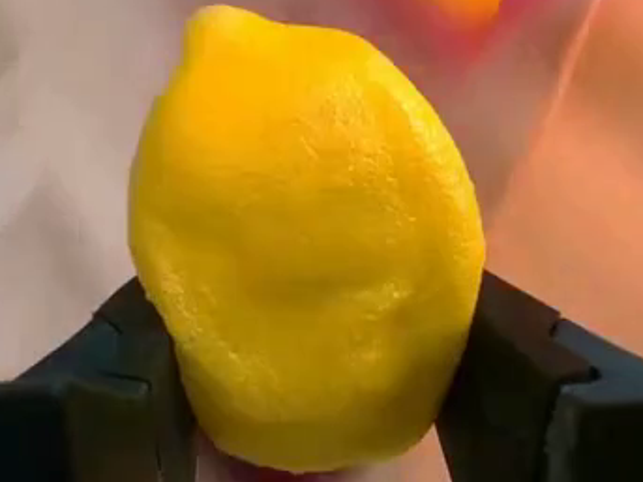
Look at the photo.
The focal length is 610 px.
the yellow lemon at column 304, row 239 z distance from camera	7.7 cm
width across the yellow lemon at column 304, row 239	4.7 cm
